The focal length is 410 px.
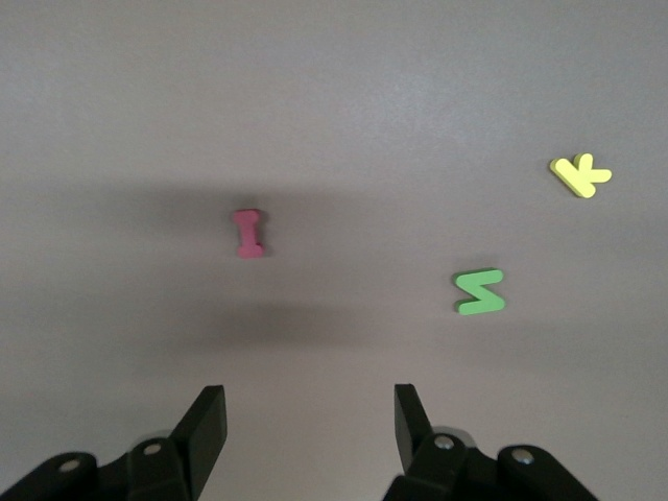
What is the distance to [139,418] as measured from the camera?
30.7 cm

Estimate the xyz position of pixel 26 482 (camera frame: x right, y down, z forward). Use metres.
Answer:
(-0.074, 0.055, 0.096)

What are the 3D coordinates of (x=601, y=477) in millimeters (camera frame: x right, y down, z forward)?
(210, 179, 317)

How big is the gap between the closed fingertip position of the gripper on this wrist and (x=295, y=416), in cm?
15.7

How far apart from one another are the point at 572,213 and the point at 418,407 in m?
0.204

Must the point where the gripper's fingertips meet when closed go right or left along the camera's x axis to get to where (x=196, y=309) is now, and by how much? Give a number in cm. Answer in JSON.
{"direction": "left", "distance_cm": 8.8}

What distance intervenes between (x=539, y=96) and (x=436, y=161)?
7.4 centimetres

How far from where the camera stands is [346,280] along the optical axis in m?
0.280

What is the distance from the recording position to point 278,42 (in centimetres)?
24.6

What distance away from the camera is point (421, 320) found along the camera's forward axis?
287 millimetres

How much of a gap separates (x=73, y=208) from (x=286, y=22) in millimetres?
185

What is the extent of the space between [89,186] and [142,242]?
0.163 feet

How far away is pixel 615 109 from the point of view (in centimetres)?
25.4

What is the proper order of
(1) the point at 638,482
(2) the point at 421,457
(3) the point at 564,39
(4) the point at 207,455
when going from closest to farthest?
(2) the point at 421,457, (4) the point at 207,455, (3) the point at 564,39, (1) the point at 638,482

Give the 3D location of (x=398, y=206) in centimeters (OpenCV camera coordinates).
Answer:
(4.1, -3.1, 26.8)

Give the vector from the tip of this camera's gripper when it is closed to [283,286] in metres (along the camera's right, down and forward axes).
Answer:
(-0.026, -0.036, 0.118)

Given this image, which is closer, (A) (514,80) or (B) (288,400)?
(A) (514,80)

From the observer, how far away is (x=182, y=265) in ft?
0.914

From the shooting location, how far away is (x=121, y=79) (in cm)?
25.1

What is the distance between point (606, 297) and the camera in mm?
282

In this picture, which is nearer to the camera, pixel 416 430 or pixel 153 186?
pixel 416 430

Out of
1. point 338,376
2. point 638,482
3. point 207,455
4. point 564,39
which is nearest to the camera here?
point 207,455

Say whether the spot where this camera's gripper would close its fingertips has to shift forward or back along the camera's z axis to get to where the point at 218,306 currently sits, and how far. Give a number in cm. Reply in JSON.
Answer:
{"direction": "forward", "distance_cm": 12.1}

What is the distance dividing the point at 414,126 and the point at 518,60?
0.074 metres

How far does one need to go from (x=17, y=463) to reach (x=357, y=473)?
0.880 ft

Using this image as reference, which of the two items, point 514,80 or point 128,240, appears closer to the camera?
point 514,80

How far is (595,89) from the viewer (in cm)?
25.1
